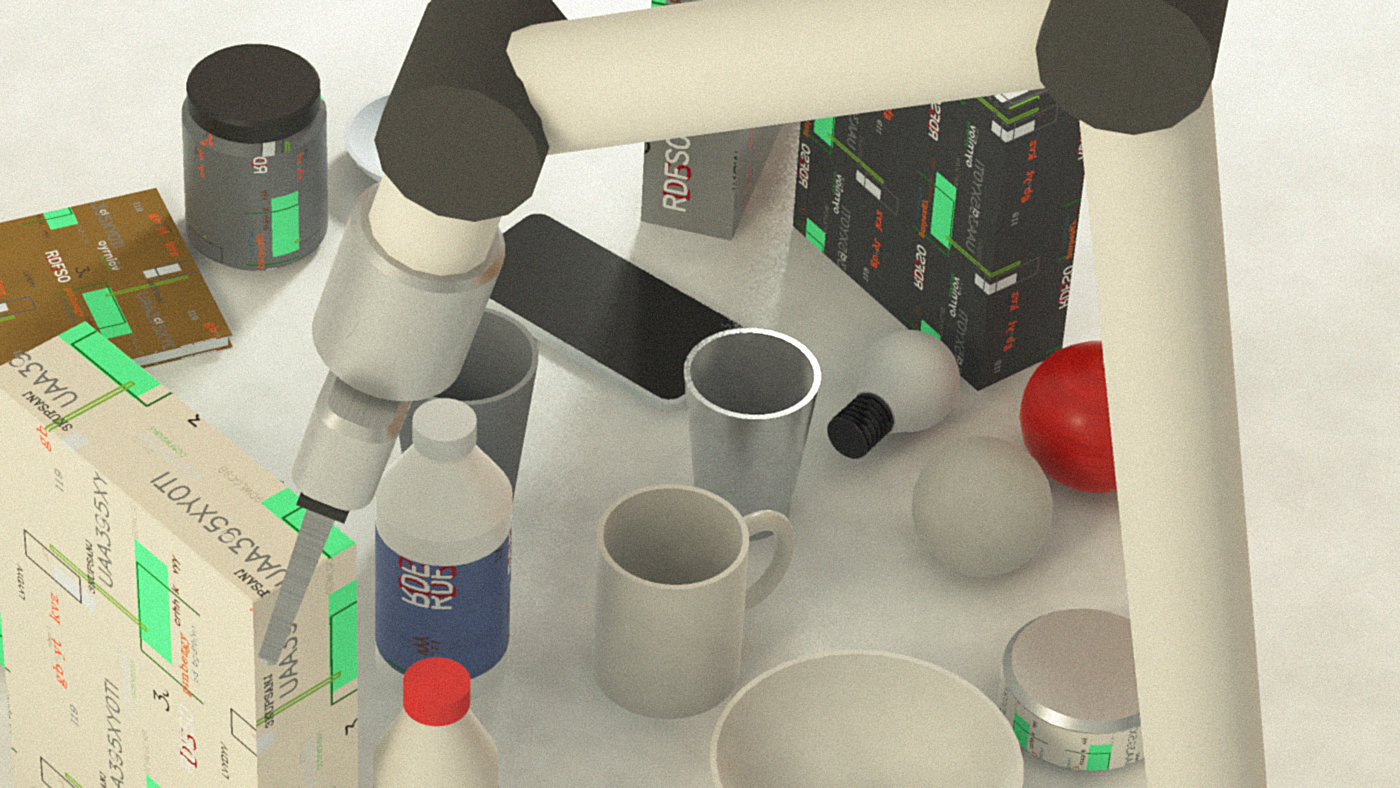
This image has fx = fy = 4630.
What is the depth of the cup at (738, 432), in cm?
235.5
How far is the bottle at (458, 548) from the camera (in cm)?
221.3
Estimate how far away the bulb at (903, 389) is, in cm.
250.2
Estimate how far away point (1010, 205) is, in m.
2.37
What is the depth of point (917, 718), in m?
2.23
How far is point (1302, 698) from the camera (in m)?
2.29
